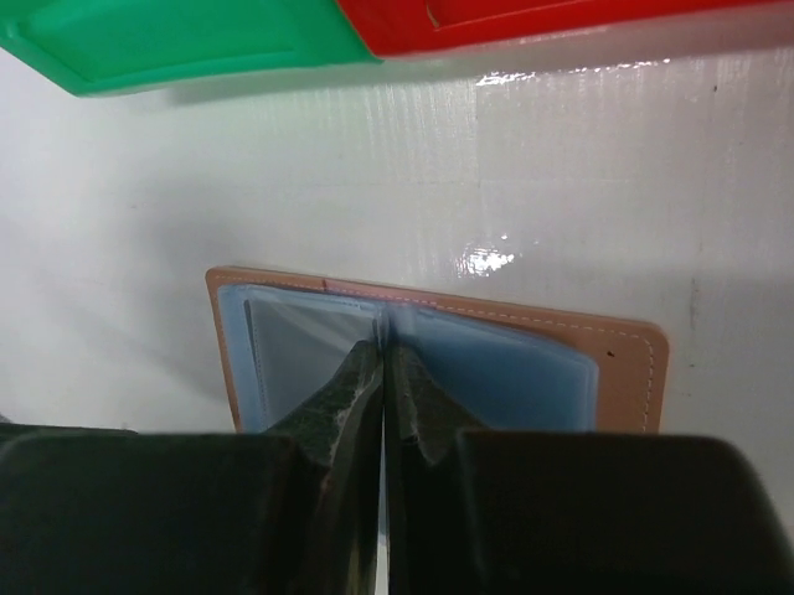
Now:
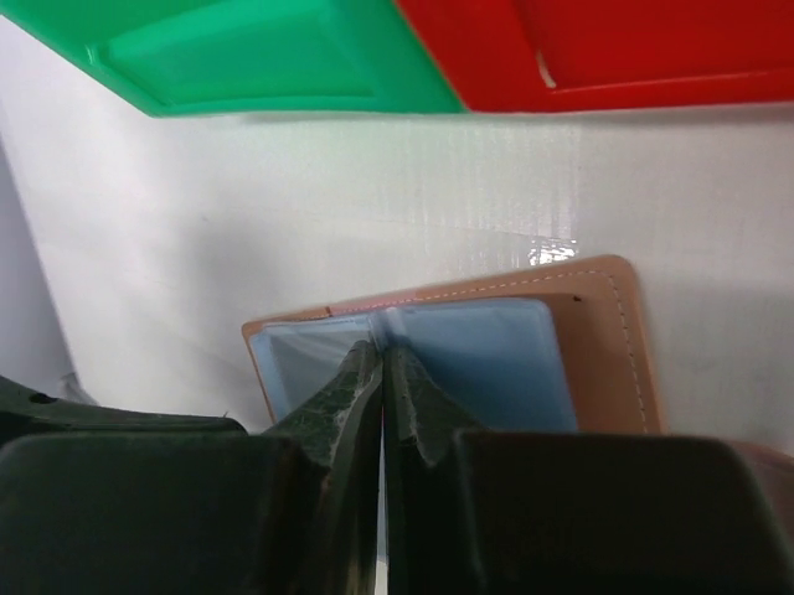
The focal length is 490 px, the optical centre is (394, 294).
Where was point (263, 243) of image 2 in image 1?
[196, 219]
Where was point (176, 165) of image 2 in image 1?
[102, 150]
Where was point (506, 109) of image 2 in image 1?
[404, 51]
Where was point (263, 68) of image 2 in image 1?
[191, 30]
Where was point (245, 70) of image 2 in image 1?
[173, 33]
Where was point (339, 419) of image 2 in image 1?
on the gripper
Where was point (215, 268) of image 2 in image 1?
[147, 250]
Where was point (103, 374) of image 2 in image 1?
[26, 386]
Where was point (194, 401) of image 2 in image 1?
[130, 394]
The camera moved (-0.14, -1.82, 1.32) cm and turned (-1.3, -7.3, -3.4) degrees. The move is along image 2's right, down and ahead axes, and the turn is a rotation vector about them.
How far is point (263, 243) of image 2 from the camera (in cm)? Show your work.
Same point in image 1: (196, 219)
Lens distortion: small
With the camera's turn undone = (196, 219) rotated by (1.3, 7.3, 3.4) degrees = (270, 201)
Shift in y = 201 - 243 = -42 px
Pixels from centre = 201 - 294 = -93 px
Depth = (focal length · move down - pixels from centre · move ahead) / shift = (490 · (-1.82) - (-93) · 1.32) / (-42) = (-891.8 - (-122.76)) / (-42) = -769.04 / (-42) = 18.3 cm
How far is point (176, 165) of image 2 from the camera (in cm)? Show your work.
Same point in image 1: (102, 150)
Lens distortion: small
With the camera's turn undone = (102, 150) rotated by (1.3, 7.3, 3.4) degrees = (188, 133)
Shift in y = 133 - 165 = -32 px
Pixels from centre = 133 - 294 = -161 px
Depth = (focal length · move down - pixels from centre · move ahead) / shift = (490 · (-1.82) - (-161) · 1.32) / (-32) = (-891.8 - (-212.52)) / (-32) = -679.28 / (-32) = 21.2 cm
